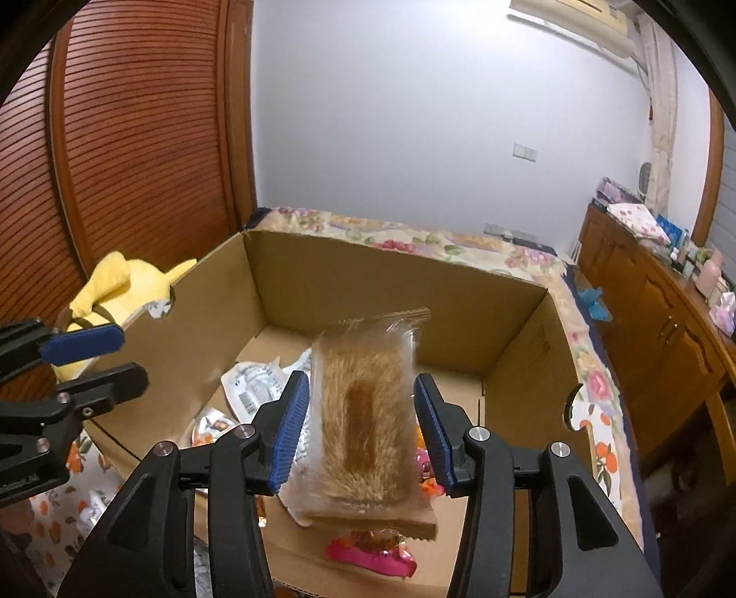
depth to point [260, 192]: 2.080m
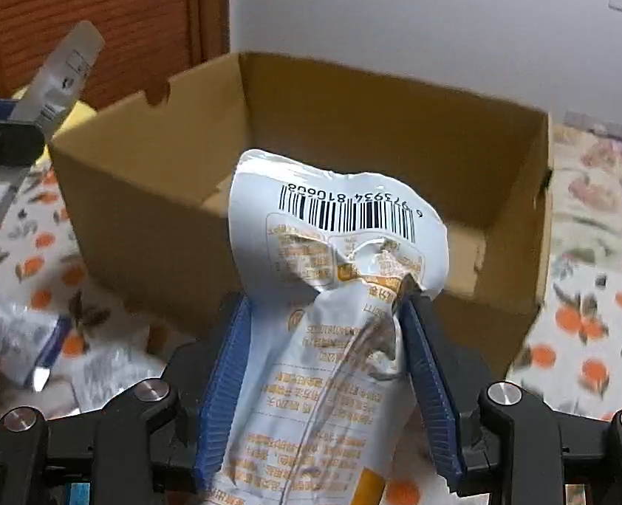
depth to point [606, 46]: 1.517m
